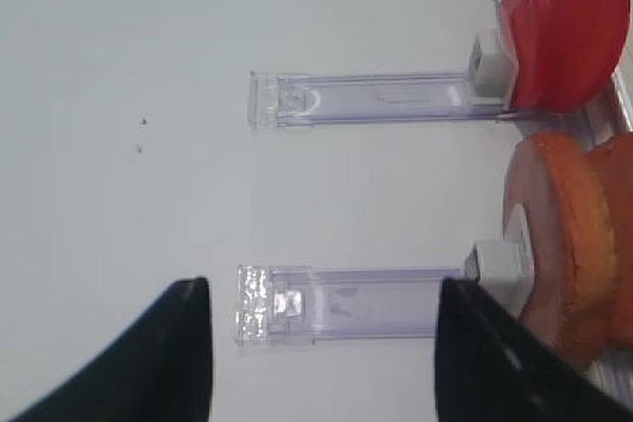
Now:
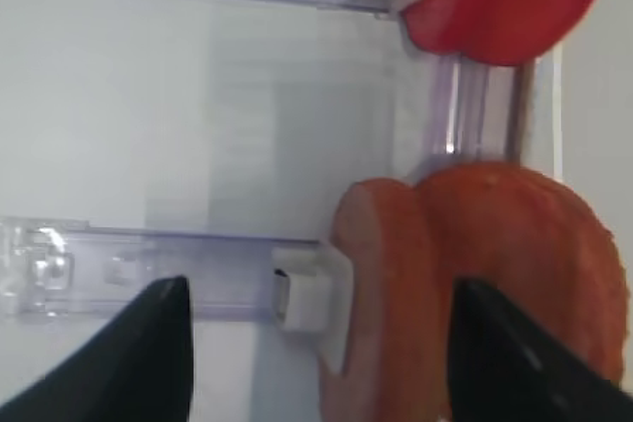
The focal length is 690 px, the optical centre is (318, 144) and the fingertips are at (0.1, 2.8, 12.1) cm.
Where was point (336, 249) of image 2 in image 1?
[511, 210]
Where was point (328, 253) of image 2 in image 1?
[504, 234]
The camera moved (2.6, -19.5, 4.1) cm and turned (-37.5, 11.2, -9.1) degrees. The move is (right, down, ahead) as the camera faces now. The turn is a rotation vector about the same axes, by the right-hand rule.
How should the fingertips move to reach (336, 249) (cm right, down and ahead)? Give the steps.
Same point in image 1: (511, 210)
Lens distortion: small
Without the rotation = (511, 210) rotated by (37.5, -11.2, 9.1) degrees = (411, -255)
Disparity in y = -255 - 249 = -504 px
Pixels from centre = -255 - 144 = -399 px
Depth = (focal length * move down - pixels from centre * move ahead) / disparity = (690 * (-19.5) - (-399) * 4.1) / (-504) = (-13455 - (-1635.9)) / (-504) = -11819.1 / (-504) = 23.5 cm
Right of the camera = (x - centre x) * depth / focal length = (336 - 318) * 23.5 / 690 = 0.6 cm
Down from the camera = (y - centre y) * depth / focal length = (249 - 144) * 23.5 / 690 = 3.6 cm
From the fingertips = (right, down, depth) - fingertips = (0.6, 3.6, 23.5) - (0.1, 2.8, 12.1) = (0.5, 0.8, 11.4) cm
If I closed now, would that point be between the fingertips? no
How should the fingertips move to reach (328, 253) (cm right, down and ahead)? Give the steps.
Same point in image 1: (504, 234)
Lens distortion: small
Without the rotation = (504, 234) rotated by (37.5, -11.2, 9.1) degrees = (397, -227)
Disparity in y = -227 - 253 = -480 px
Pixels from centre = -227 - 144 = -371 px
Depth = (focal length * move down - pixels from centre * move ahead) / disparity = (690 * (-19.5) - (-371) * 4.1) / (-480) = (-13455 - (-1521.1)) / (-480) = -11933.9 / (-480) = 24.9 cm
Right of the camera = (x - centre x) * depth / focal length = (328 - 318) * 24.9 / 690 = 0.4 cm
Down from the camera = (y - centre y) * depth / focal length = (253 - 144) * 24.9 / 690 = 3.9 cm
From the fingertips = (right, down, depth) - fingertips = (0.4, 3.9, 24.9) - (0.1, 2.8, 12.1) = (0.3, 1.1, 12.8) cm
If I closed now, would that point be between the fingertips? no
